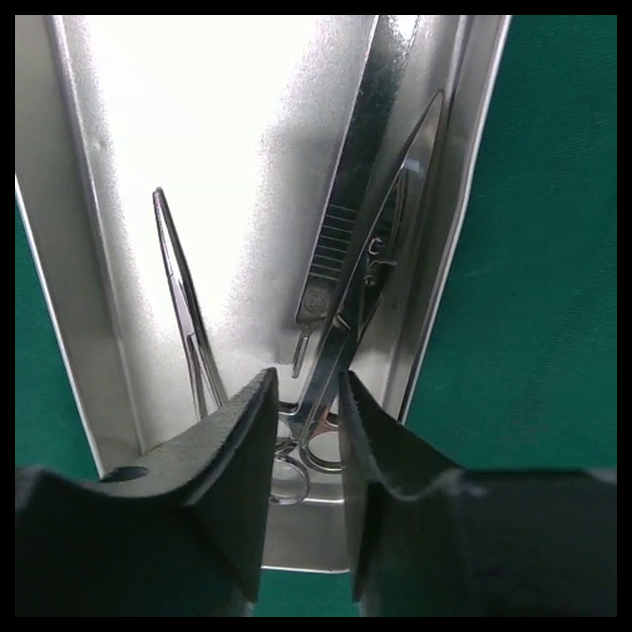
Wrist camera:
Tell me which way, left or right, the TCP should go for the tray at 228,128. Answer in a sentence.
Measured against the claw, the tray at 228,128 lies left.
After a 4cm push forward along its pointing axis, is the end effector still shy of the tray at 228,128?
no
